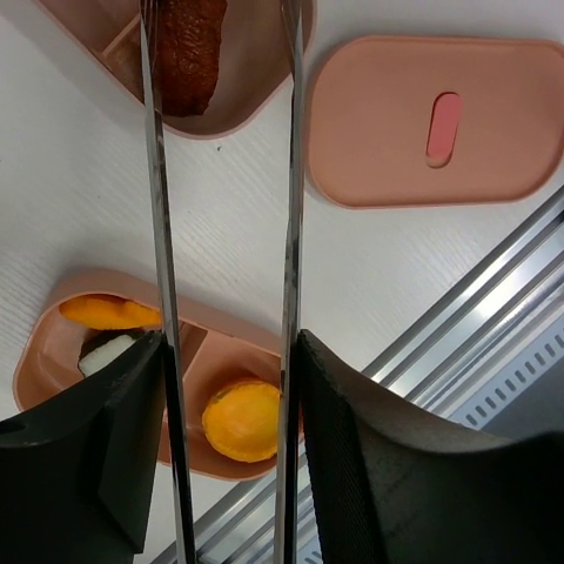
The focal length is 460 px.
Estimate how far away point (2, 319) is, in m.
0.286
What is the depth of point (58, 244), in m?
0.277
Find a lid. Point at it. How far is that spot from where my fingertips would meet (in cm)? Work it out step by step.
Where the fingertips would meet: at (228, 341), depth ≈ 14.9 cm
Lid: at (422, 120), depth ≈ 28.8 cm
Forward = object depth - fingertip depth = 28.8 - 14.9 = 13.9 cm
Right of the fingertips ≈ 12.3 cm
Down from the fingertips ≈ -12.2 cm
Total distance = √(forward² + right² + down²) = √(13.9² + 12.3² + (-12.2)²) = 22.2 cm
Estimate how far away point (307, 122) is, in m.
0.275
